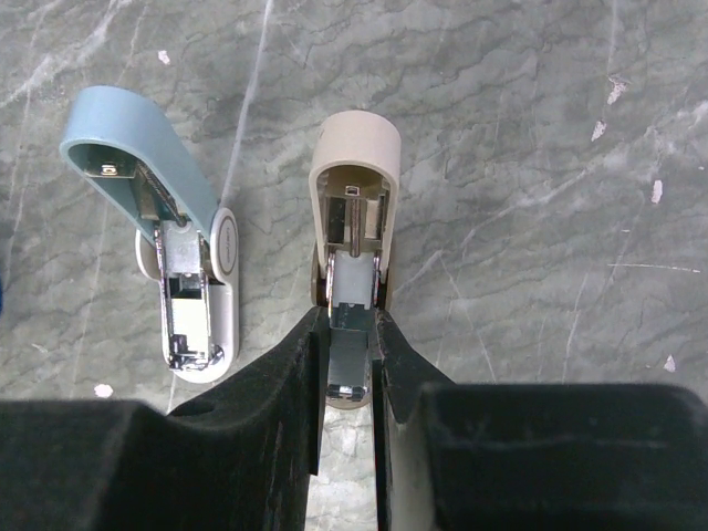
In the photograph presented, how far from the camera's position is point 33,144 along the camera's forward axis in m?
0.183

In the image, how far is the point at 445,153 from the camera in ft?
0.577

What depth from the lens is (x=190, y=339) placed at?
0.174 m

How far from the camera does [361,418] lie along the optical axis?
0.190m

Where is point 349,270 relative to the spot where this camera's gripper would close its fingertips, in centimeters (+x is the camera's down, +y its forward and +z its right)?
(-1.6, 1.1, 0.0)

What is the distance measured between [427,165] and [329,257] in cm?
5.3

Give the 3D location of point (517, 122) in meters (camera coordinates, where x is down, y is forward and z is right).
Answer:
(-0.052, 0.173, 0.060)

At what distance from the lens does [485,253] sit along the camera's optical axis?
0.180 m

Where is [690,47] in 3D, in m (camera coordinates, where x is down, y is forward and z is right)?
(-0.079, 0.167, 0.121)

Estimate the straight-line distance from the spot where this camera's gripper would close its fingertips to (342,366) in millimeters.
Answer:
18

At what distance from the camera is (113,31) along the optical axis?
0.176 m

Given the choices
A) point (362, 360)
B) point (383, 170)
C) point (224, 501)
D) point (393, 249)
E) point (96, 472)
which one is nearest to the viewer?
point (96, 472)

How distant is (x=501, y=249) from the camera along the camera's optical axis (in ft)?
0.588

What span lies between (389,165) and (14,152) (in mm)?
156

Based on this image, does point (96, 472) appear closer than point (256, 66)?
Yes

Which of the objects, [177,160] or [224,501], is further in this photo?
[177,160]

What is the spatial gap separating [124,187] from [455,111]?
114mm

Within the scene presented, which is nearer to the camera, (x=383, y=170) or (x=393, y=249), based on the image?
(x=383, y=170)

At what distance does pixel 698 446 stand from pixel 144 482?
0.039 metres

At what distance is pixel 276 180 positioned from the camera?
18.0 cm

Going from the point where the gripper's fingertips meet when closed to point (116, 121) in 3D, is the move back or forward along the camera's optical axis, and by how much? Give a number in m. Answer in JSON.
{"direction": "back", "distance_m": 0.038}

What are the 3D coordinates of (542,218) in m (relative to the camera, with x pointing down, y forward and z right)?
(-0.018, 0.177, 0.071)

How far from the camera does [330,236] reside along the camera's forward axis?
0.146m

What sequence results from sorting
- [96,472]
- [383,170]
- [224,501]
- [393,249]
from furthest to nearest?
[393,249] > [383,170] > [224,501] > [96,472]

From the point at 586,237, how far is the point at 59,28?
0.210 meters

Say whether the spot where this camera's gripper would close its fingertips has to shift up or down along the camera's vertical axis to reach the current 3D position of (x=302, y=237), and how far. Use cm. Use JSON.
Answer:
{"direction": "up", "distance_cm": 2.9}

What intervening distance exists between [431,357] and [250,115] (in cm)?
11.4
